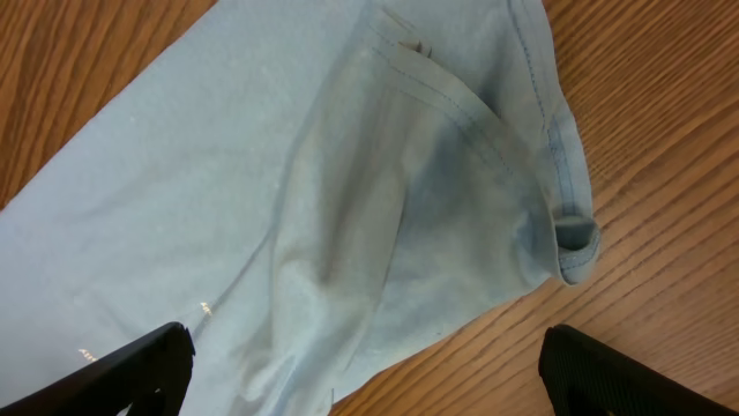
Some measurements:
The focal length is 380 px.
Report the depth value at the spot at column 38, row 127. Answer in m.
0.229
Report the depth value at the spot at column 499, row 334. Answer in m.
0.239
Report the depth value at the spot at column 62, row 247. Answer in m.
0.261
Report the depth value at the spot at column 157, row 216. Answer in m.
0.241
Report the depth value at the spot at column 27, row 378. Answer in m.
0.313
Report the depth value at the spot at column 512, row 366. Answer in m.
0.246
